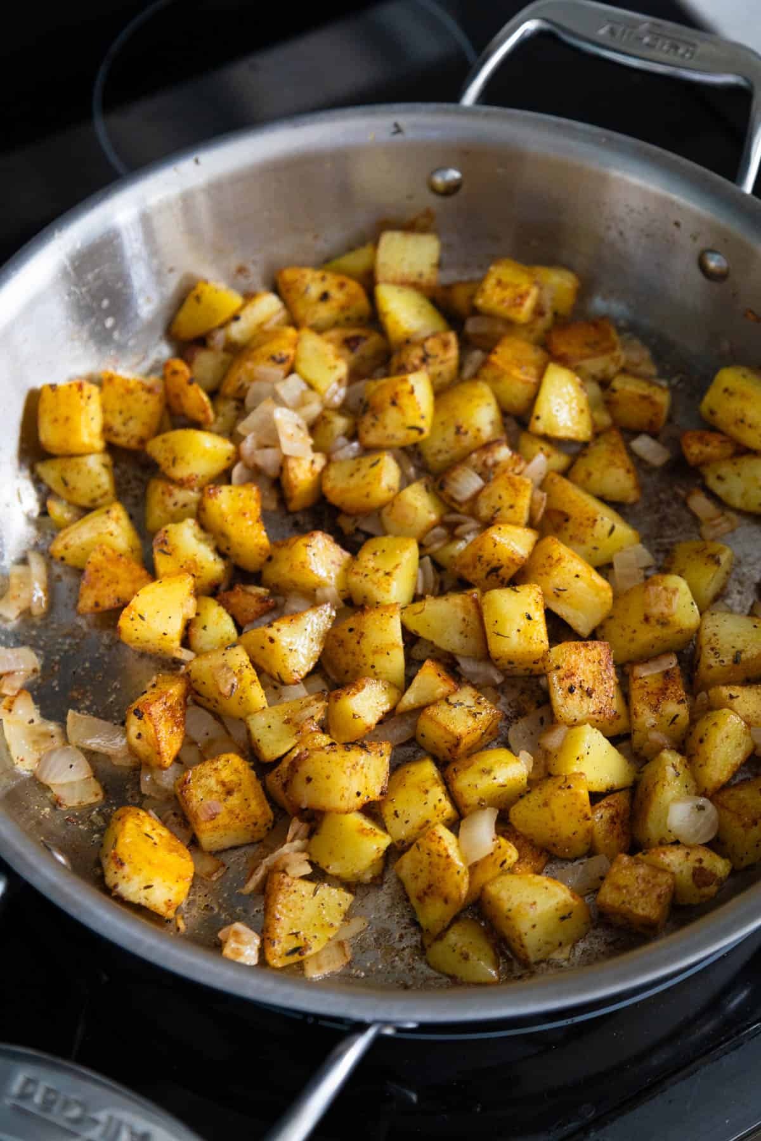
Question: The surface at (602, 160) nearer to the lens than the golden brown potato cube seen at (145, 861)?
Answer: no

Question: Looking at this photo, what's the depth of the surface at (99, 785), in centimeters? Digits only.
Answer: 44.8

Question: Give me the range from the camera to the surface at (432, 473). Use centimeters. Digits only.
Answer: 50.8

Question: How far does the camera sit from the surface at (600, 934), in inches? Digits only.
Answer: 16.5

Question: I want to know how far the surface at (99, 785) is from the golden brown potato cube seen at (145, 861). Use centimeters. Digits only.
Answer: 4.1

